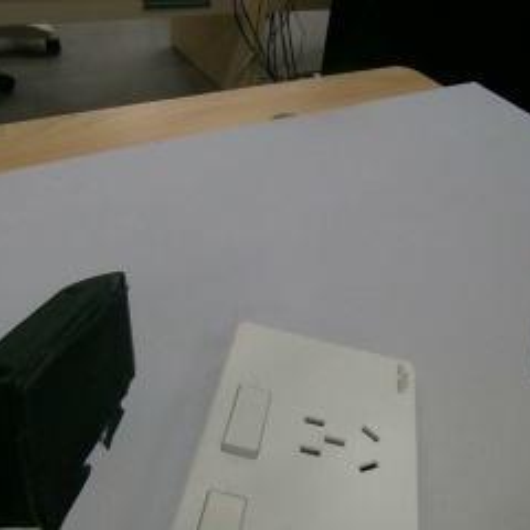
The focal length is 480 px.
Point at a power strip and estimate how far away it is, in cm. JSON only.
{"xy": [301, 442], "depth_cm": 18.7}
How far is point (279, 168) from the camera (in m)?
0.365
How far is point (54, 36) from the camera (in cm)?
177.1
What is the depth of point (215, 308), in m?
0.259
